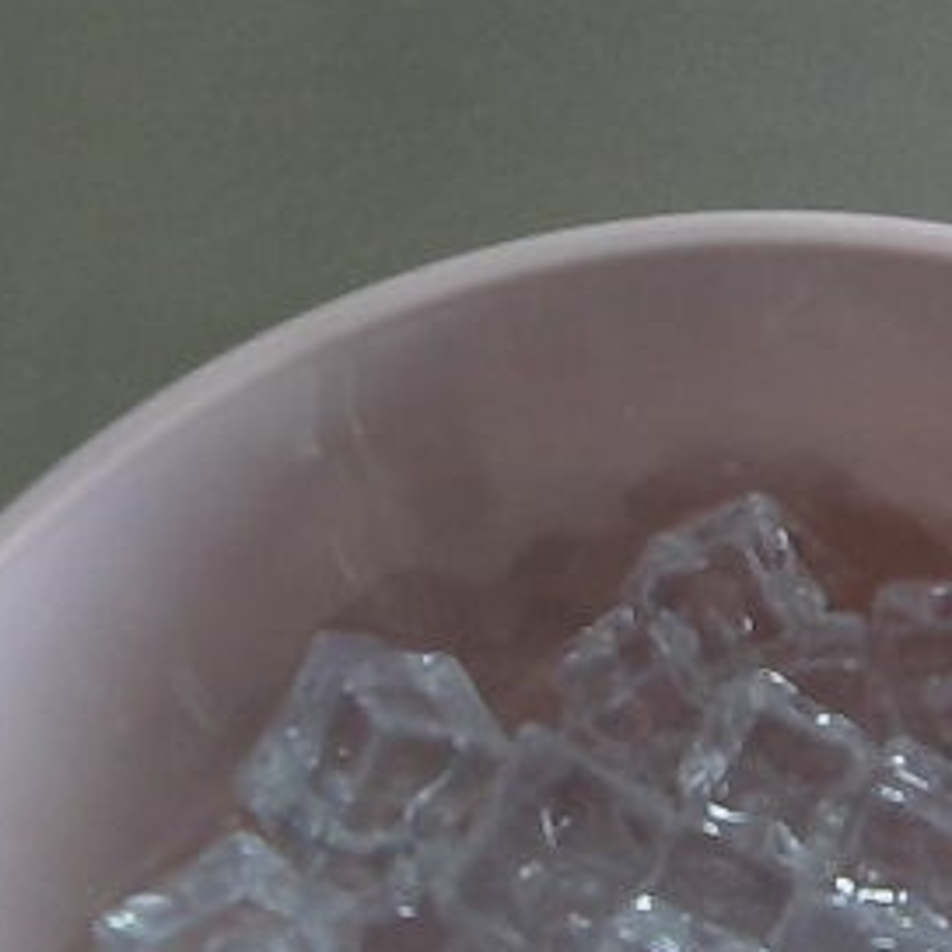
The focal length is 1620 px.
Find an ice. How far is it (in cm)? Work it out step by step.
Position in the image: (939, 635)
Opposite edges: (945, 582), (945, 750)
Size in the image = 750 - 582 = 168 px
Actual size ≈ 2.1 cm
Depth = focal length * actual size / size in the image = 1620 * 2.1 / 168 = 20.2 cm
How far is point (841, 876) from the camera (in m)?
0.195
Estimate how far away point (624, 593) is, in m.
0.213
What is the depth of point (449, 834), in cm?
19.8
